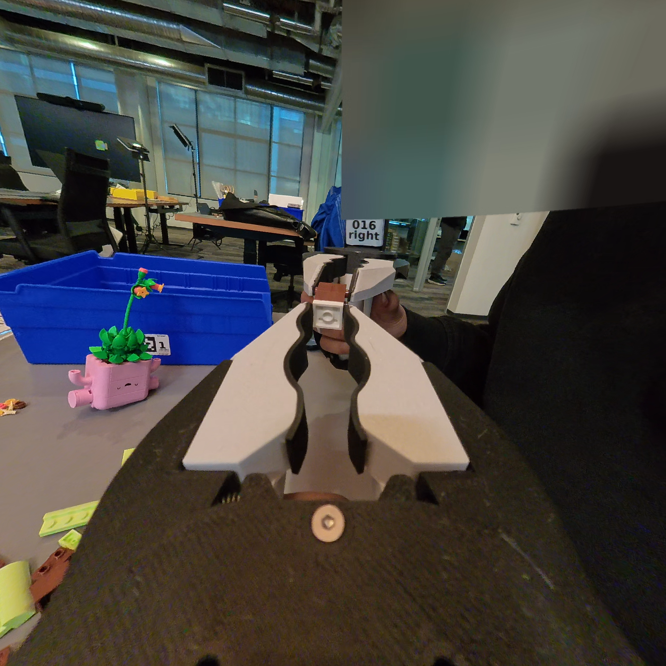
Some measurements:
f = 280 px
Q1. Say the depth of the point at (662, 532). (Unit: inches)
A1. 6.0 in.

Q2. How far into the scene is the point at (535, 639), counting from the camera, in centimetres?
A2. 3.8 cm.

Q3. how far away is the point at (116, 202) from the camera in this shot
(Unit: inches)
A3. 108.1 in.

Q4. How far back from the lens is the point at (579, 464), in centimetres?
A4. 18.9 cm.

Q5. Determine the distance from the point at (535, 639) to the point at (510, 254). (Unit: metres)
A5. 3.424 m.

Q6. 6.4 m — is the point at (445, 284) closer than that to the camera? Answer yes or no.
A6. Yes.

